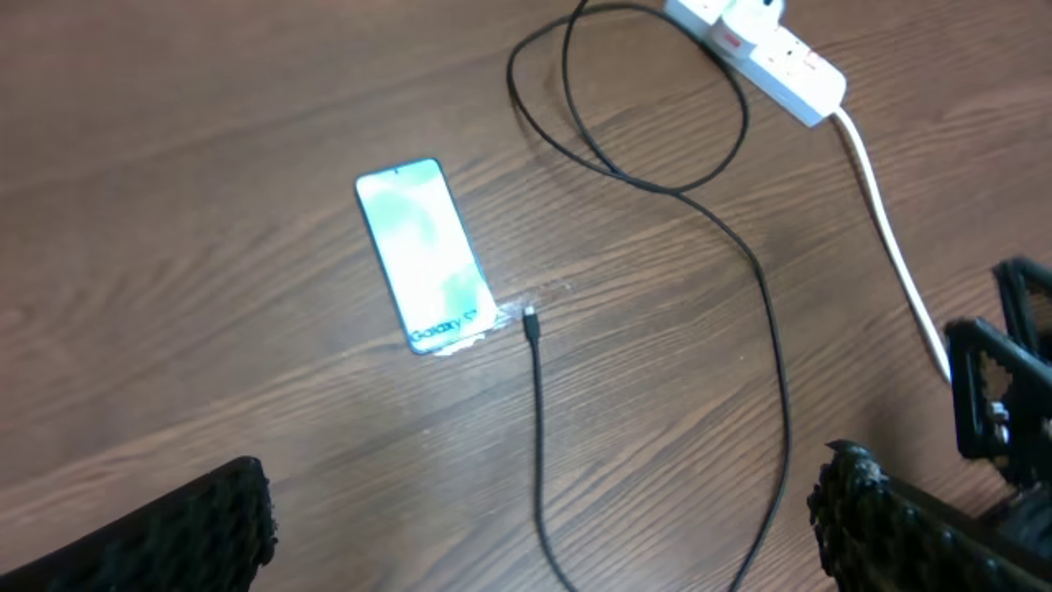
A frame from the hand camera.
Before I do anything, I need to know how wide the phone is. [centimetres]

7.3 cm

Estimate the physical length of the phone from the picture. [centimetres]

15.7 cm

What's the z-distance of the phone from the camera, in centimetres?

44.0 cm

